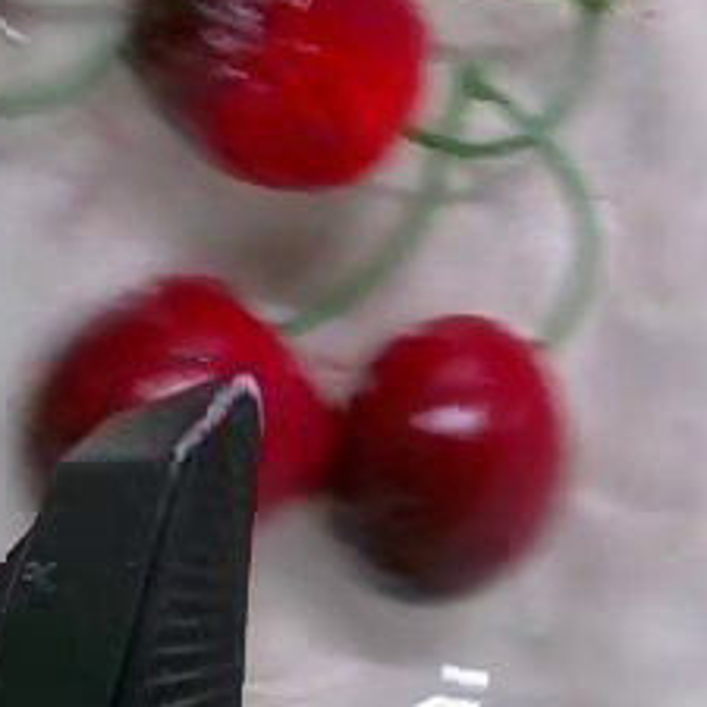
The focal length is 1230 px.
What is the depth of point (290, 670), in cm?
14.3
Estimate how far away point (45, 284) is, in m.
0.134
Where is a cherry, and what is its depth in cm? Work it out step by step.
Pixel: (447, 460)
Opposite edges: (377, 565), (526, 342)
Apparent size = √((526 − 377)² + (565 − 342)²) = 268 px
True size ≈ 3.1 cm
Depth = focal length × true size ÷ apparent size = 1230 × 3.1 ÷ 268 = 14.2 cm
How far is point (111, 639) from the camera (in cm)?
6.6
